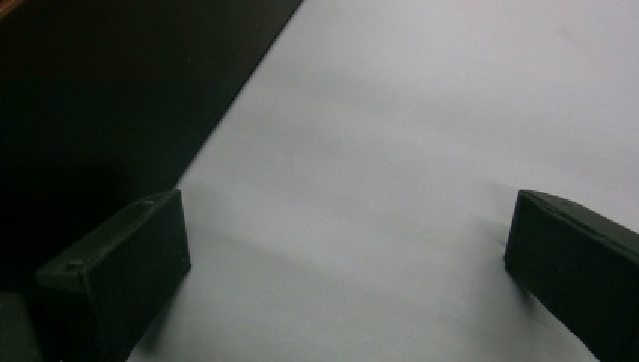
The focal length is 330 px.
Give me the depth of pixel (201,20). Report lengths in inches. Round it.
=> Somewhere near 3 in.
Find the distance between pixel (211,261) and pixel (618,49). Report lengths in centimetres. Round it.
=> About 15 cm apart.
